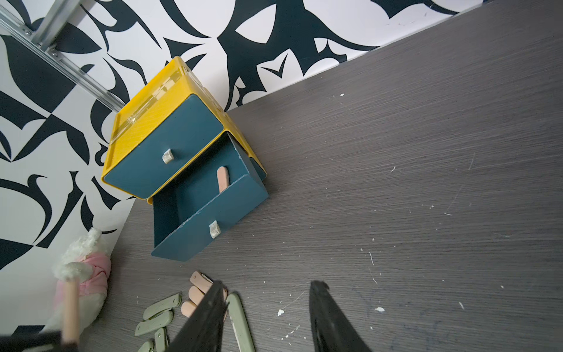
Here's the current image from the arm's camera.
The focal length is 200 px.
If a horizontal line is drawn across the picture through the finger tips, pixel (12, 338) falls below it.
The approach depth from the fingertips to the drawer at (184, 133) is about 0.229 m.
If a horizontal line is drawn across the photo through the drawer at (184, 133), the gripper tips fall below it.
